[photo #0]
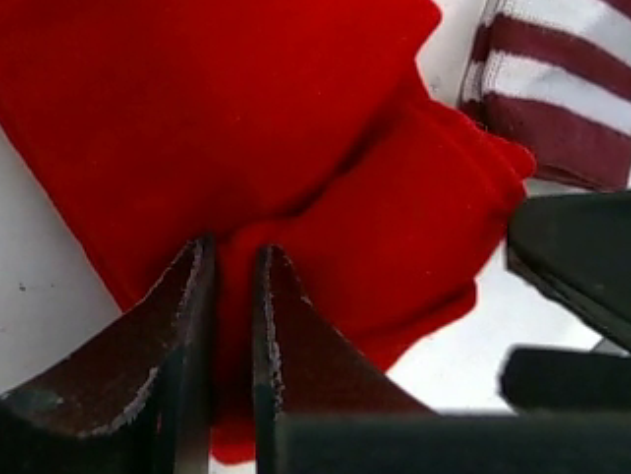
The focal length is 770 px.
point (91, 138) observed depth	127 mm
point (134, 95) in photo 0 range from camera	127 mm
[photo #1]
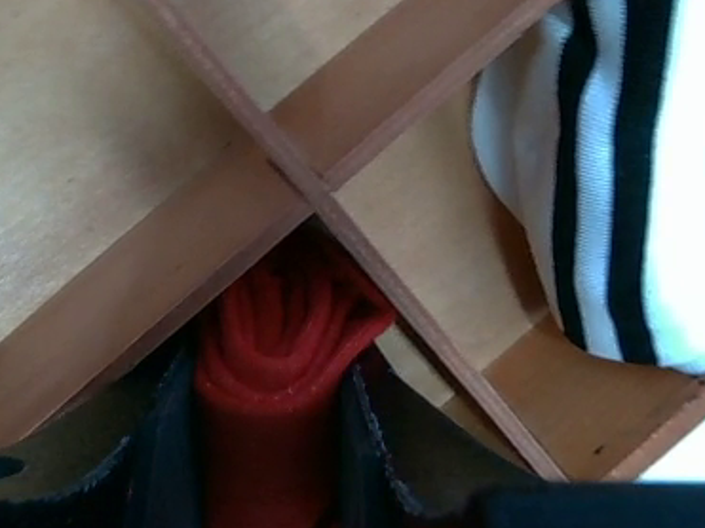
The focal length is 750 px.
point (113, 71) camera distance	131 mm
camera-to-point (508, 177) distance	157 mm
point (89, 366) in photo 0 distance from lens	85 mm
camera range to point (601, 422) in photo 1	153 mm
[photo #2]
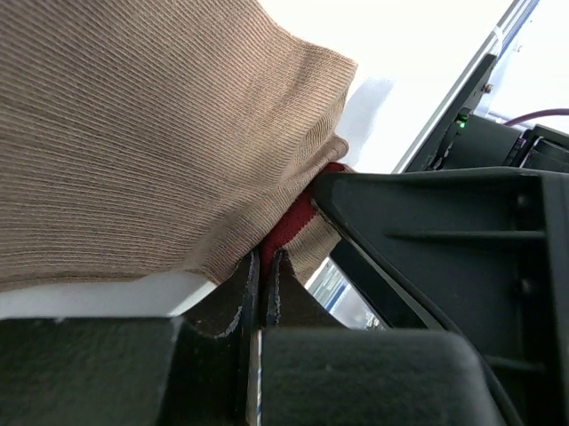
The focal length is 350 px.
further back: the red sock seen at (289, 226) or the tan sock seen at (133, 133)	the red sock
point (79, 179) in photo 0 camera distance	129 mm
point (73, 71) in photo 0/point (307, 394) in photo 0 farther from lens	point (73, 71) in photo 0
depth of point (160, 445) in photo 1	85 mm
